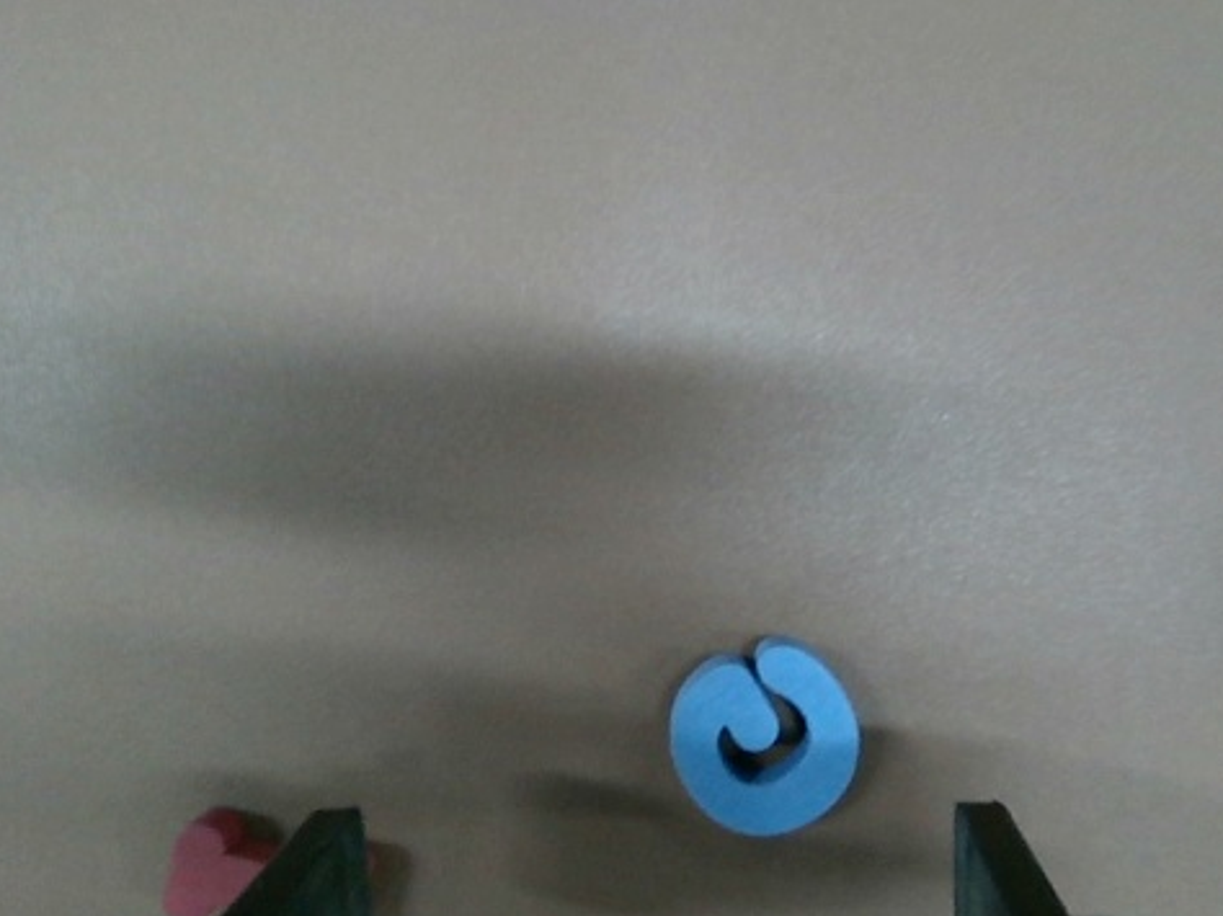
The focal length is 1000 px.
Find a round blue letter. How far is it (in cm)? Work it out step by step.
Position in the image: (765, 736)
Endpoints: (680, 781), (848, 697)
Size in the image = √((848 − 680)² + (781 − 697)²) = 188 px
True size ≈ 3.1 cm
Distance = focal length × true size ÷ size in the image = 1000 × 3.1 ÷ 188 = 16.5 cm
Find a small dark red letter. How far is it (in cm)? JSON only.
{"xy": [218, 863], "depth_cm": 16.4}
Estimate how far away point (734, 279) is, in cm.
17.3
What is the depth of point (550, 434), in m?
0.172
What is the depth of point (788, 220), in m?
0.173
